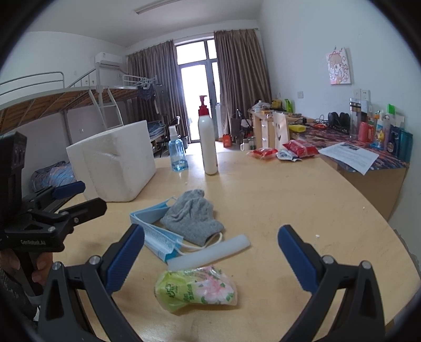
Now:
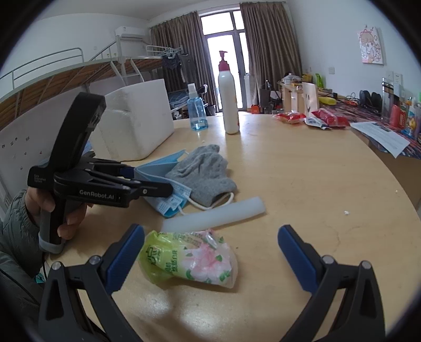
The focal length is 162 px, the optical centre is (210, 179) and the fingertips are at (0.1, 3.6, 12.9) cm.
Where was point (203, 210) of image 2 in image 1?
[199, 249]
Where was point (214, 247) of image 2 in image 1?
[217, 277]
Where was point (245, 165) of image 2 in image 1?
[228, 205]
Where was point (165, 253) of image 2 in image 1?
[181, 287]
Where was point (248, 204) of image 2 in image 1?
[235, 240]
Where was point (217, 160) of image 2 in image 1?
[204, 204]
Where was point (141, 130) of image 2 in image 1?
[129, 173]
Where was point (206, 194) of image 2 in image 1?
[199, 235]
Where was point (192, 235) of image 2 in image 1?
[198, 271]
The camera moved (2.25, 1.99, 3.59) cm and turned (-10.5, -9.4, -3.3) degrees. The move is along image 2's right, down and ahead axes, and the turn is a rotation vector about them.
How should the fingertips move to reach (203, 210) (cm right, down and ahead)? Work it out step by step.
Match in image 1: (199, 249)
Lens distortion: too large to triangulate
Depth by eye ≈ 17.8 cm
Right of the camera = (x - centre x) × depth / focal length = (203 - 210) × 17.8 / 162 = -0.8 cm
Down from the camera = (y - centre y) × depth / focal length = (210 - 179) × 17.8 / 162 = 3.4 cm
Offset = (right, down, depth) - fingertips = (-0.8, 3.4, 17.8) - (0.1, 3.6, 12.9) = (-0.9, -0.2, 4.9) cm
Between the fingers? no
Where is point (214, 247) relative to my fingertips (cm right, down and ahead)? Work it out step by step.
Match in image 1: (217, 277)
Lens distortion: significant, but it mostly cancels in the depth
Without the rotation = (217, 277) rotated by (10.5, 9.4, 3.3) degrees = (238, 242)
Shift in x = 238 - 214 = 24 px
Pixels from centre = 238 - 210 = 28 px
Depth = (focal length × move right - pixels from centre × move ahead) / shift = (162 × 2.25 - 28 × 3.59) / 24 = (364.5 - 100.52) / 24 = 263.98 / 24 = 11.0 cm
Right of the camera ≈ 0.3 cm
Down from the camera ≈ 4.9 cm
Offset = (right, down, depth) - fingertips = (0.3, 4.9, 11.0) - (0.1, 3.6, 12.9) = (0.2, 1.3, -1.9) cm
Between the fingers? yes
